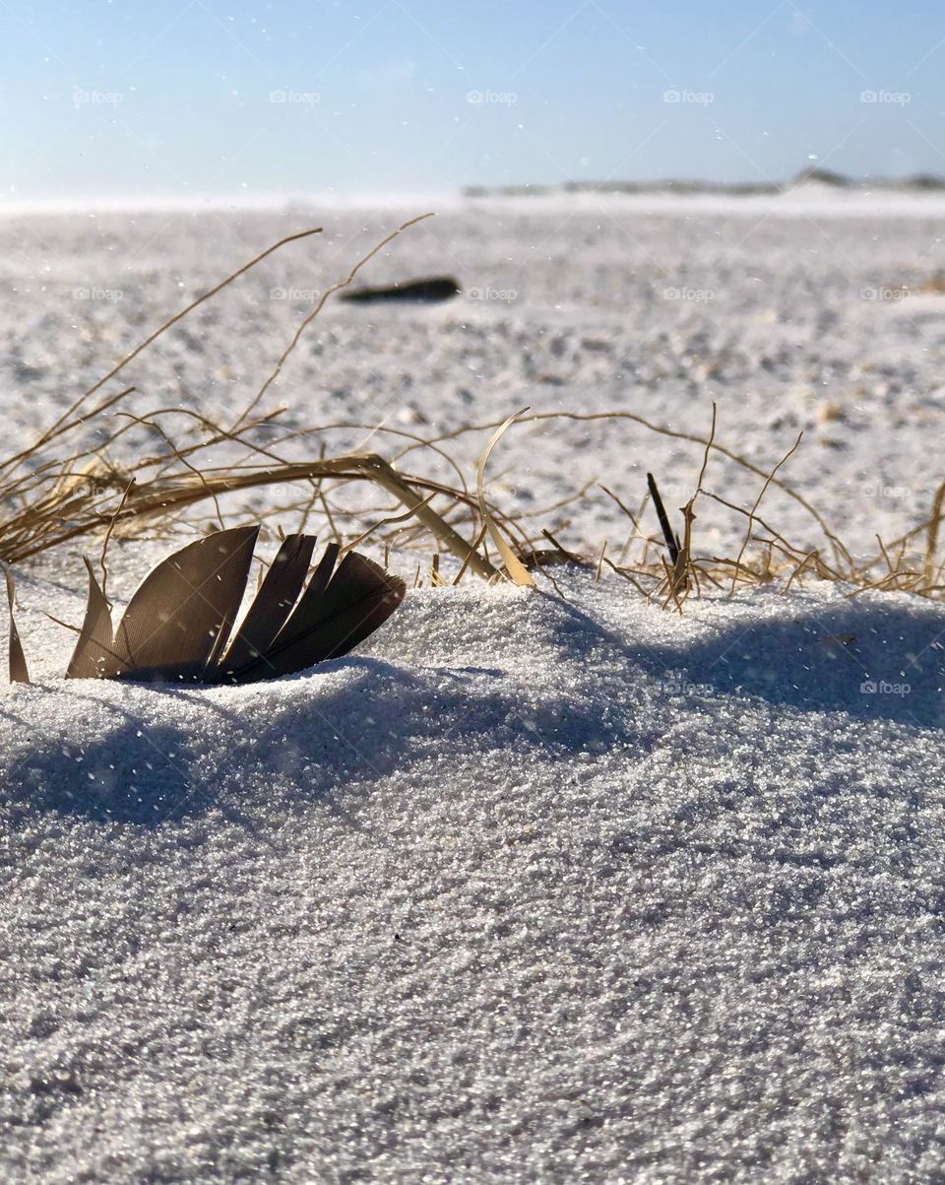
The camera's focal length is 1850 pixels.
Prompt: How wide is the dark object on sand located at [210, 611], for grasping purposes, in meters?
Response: 0.042 m

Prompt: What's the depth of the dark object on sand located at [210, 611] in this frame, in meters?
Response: 0.507 m

